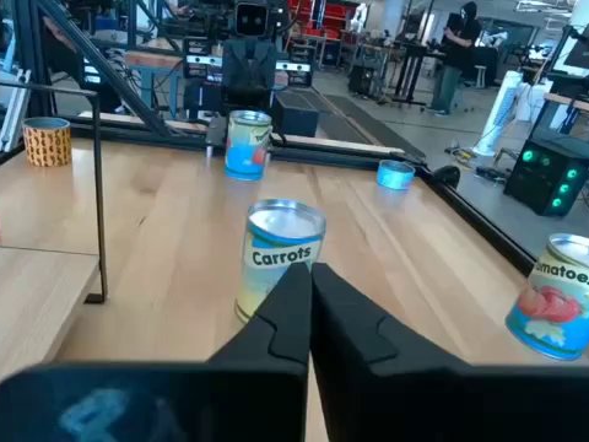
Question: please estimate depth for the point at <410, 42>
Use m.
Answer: Relative to the camera, the point at <410, 42> sits at a depth of 5.016 m.

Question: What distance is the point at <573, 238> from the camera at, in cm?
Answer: Relative to the camera, the point at <573, 238> sits at a depth of 39.9 cm.

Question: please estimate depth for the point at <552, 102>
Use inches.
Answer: From the lens, the point at <552, 102> is about 149.7 in away.

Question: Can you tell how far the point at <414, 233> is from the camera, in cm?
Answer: Relative to the camera, the point at <414, 233> sits at a depth of 57.8 cm.

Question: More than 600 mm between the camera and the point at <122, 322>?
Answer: nope

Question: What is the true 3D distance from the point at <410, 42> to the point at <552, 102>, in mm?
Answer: distance from the point at <410, 42> to the point at <552, 102> is roughly 1904 mm

